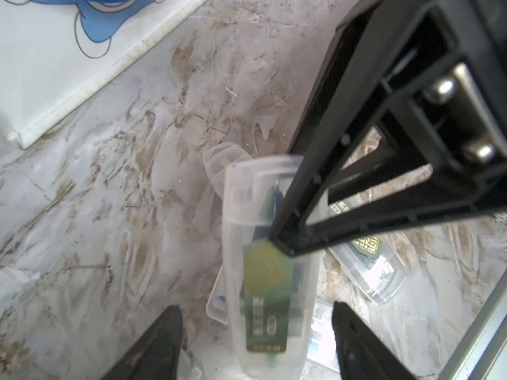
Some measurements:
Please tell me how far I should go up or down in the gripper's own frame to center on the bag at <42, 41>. Up by 107 millimetres
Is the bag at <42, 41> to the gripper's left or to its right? Left
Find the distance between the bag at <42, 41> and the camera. Around 192 millimetres
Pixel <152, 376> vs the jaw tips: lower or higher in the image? Lower
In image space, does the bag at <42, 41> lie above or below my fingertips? Above
